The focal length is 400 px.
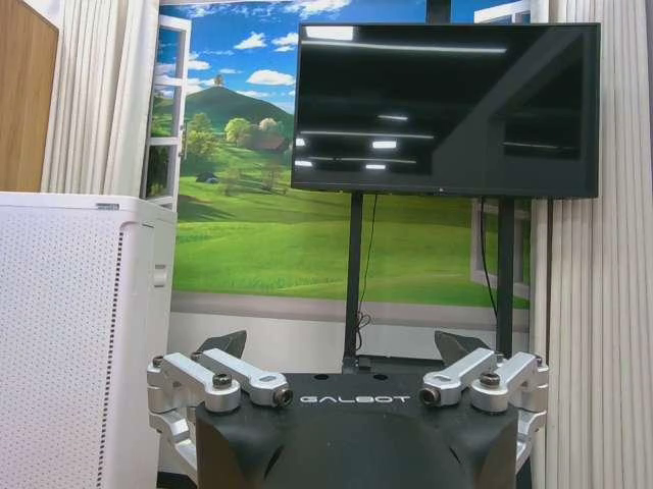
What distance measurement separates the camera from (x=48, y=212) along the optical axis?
3.657ft

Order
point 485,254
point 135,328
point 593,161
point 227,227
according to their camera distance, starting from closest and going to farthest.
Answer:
1. point 135,328
2. point 593,161
3. point 485,254
4. point 227,227

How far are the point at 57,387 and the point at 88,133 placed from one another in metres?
0.961

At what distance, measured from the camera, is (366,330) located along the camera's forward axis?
1506 millimetres

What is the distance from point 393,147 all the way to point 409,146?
0.170 feet

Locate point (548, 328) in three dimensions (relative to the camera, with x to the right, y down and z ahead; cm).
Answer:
(74.6, 26.7, 130.6)

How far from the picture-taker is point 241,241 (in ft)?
5.211

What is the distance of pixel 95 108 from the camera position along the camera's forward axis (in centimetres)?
154.1

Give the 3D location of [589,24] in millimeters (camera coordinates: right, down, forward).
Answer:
(835, -698, 1237)

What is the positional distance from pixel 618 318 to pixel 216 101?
1660 mm

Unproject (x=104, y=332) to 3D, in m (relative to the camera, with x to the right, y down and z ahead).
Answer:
(-0.588, 0.230, 1.073)

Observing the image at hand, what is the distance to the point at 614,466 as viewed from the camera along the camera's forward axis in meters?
1.235

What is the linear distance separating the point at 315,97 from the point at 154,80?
81.7cm

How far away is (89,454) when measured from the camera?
3.456 feet

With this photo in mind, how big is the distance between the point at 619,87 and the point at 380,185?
878 millimetres

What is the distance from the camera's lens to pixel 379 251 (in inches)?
59.82

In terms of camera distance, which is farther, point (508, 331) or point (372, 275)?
point (372, 275)

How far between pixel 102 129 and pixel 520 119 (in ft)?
4.926

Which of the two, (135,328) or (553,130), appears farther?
(553,130)

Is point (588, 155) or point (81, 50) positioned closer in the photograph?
point (588, 155)

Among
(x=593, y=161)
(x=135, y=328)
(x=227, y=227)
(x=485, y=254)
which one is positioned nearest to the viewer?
(x=135, y=328)

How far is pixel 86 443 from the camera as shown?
1056mm

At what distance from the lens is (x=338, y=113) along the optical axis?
1.301 metres
